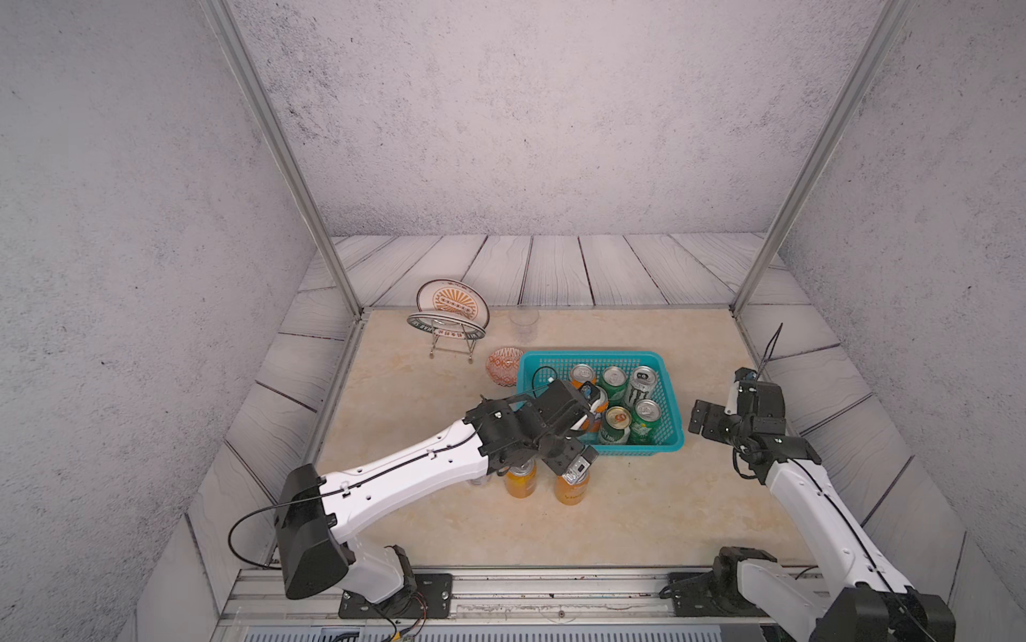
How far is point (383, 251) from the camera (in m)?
1.117
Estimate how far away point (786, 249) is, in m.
1.047
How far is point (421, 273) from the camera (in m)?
1.165
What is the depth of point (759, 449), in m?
0.590
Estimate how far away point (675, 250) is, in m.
1.112
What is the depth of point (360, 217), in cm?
103.9
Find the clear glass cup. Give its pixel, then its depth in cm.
(526, 319), 109.1 cm
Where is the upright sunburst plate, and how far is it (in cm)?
(447, 296), 105.5 cm
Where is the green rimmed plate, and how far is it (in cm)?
(438, 323), 102.6 cm
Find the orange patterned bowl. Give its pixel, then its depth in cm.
(502, 364), 107.3 cm
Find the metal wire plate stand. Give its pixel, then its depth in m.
(462, 338), 1.087 m
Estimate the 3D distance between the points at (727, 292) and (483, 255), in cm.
75.1
